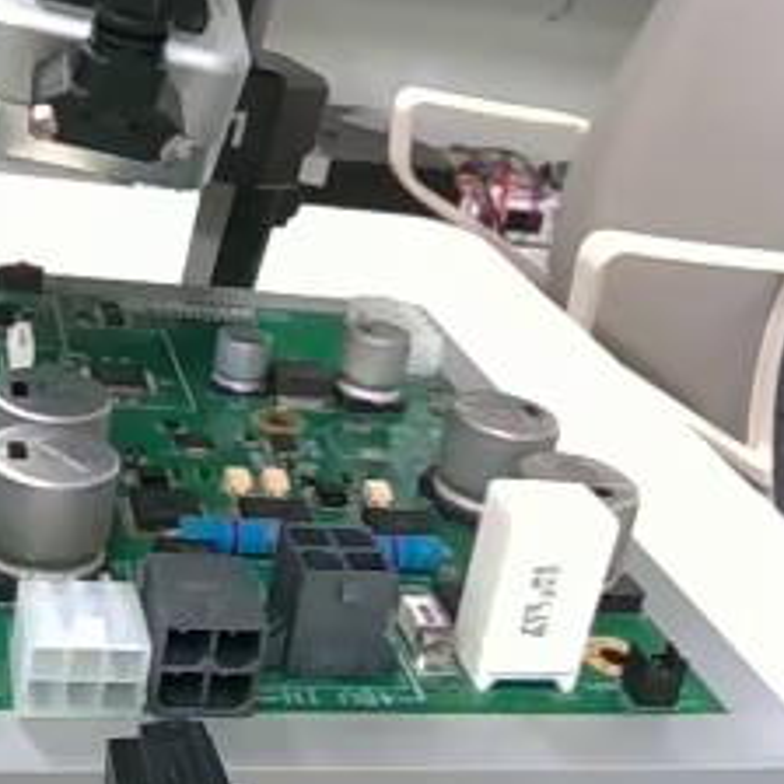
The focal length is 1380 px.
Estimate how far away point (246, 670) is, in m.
0.156
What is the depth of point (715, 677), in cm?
18.5
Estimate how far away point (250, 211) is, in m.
0.285
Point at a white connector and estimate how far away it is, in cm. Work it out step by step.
Pixel: (64, 645)
Opposite edges: (15, 647), (148, 647)
Size in pixels = 148 - 15 = 133 px
Real size ≈ 1.5 cm
Depth = focal length * real size / size in pixels = 1380 * 1.5 / 133 = 15.6 cm
